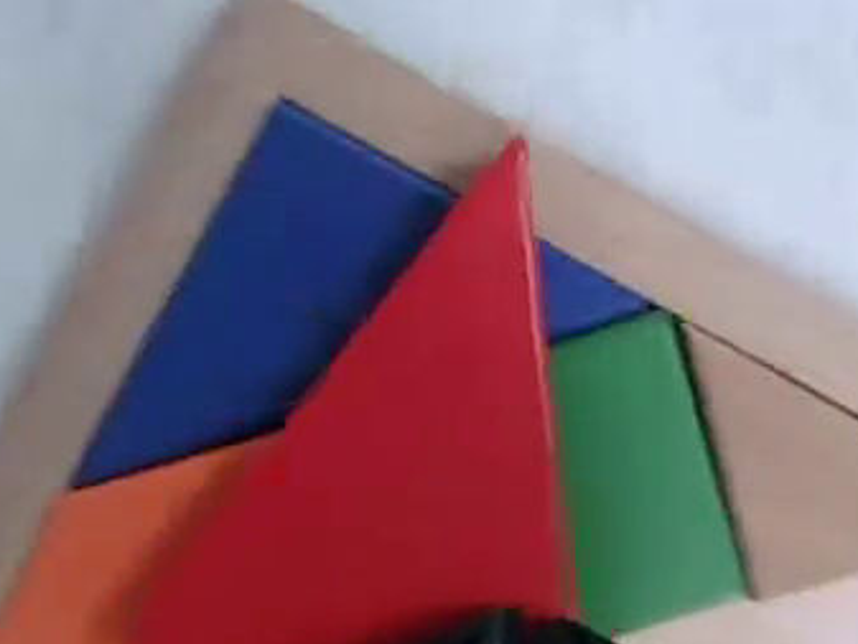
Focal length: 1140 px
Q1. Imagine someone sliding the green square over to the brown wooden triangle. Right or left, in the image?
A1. Right

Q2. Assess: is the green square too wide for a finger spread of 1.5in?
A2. No

